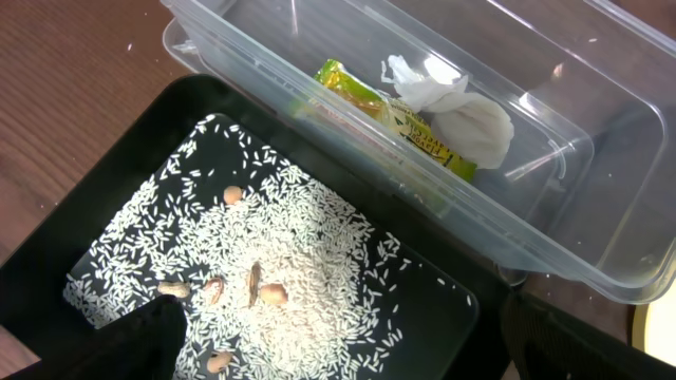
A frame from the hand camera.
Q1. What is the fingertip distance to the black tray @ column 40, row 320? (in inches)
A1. 8.6 in

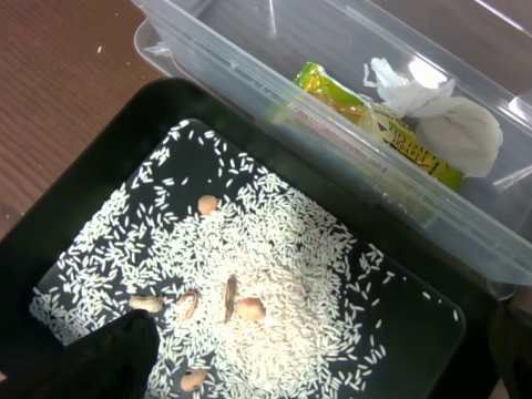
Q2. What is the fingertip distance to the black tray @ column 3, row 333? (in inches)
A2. 8.7 in

